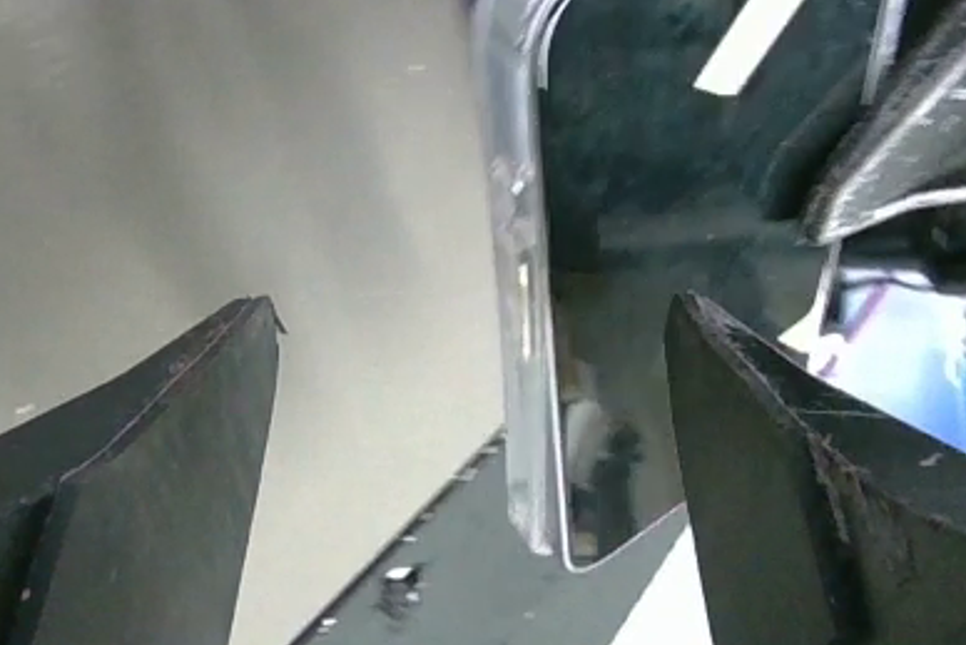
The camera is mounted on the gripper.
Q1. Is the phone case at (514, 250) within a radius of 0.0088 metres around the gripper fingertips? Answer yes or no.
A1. no

